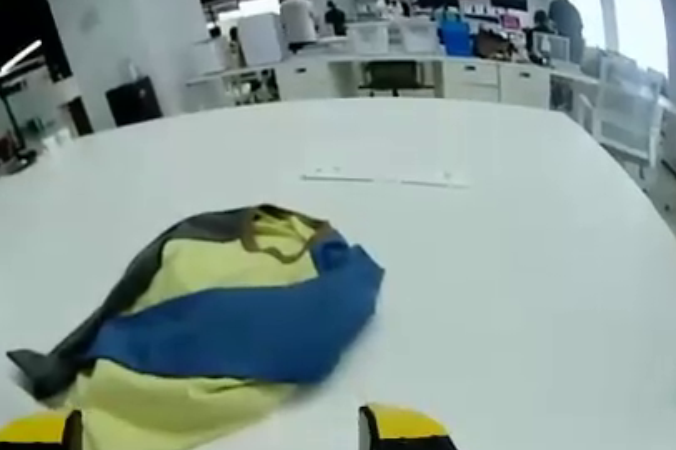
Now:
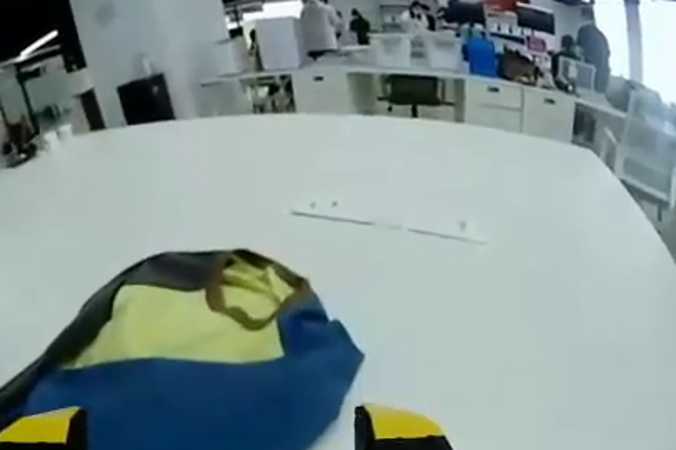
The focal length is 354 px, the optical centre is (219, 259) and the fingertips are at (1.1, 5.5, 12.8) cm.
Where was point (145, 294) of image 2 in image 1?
[190, 245]
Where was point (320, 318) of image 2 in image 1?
[342, 246]
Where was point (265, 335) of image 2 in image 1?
[299, 265]
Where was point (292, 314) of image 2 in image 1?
[320, 245]
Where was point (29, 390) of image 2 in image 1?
[91, 338]
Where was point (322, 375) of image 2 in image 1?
[353, 286]
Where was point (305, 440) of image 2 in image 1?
[346, 337]
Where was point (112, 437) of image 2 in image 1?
[184, 355]
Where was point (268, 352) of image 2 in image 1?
[306, 275]
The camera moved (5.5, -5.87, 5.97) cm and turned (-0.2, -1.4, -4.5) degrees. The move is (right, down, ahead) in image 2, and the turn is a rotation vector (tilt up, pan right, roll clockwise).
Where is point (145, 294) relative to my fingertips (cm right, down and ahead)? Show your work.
Match in image 1: (190, 245)
Lens distortion: small
With the camera's turn undone = (190, 245) rotated by (0.2, 1.4, 4.5) degrees = (200, 242)
Parallax in x = 200 - 145 = 55 px
Pixels from centre = 200 - 219 = -19 px
Depth = (focal length · move right - pixels from centre · move ahead) / parallax = (354 · 5.5 - (-19) · 5.97) / 55 = (1947 - (-113.43)) / 55 = 2060.43 / 55 = 37.5 cm
Right of the camera ≈ -8.0 cm
Down from the camera ≈ 3.8 cm
Offset = (right, down, depth) - fingertips = (-8.0, 3.8, 37.5) - (1.1, 5.5, 12.8) = (-9.1, -1.7, 24.7) cm
Between the fingers? no
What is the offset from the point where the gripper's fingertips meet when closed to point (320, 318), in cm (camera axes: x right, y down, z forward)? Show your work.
Match in image 1: (342, 246)
Lens distortion: small
With the camera's turn undone = (342, 246) rotated by (0.2, 1.4, 4.5) degrees = (352, 255)
Parallax in y = 255 - 318 = -63 px
Pixels from centre = 255 - 259 = -4 px
Depth = (focal length · move down - pixels from centre · move ahead) / parallax = (354 · (-5.87) - (-4) · 5.97) / (-63) = (-2077.98 - (-23.88)) / (-63) = -2054.1 / (-63) = 32.6 cm
Right of the camera ≈ 9.7 cm
Down from the camera ≈ 5.7 cm
Offset = (right, down, depth) - fingertips = (9.7, 5.7, 32.6) - (1.1, 5.5, 12.8) = (8.6, 0.2, 19.8) cm
Between the fingers? no
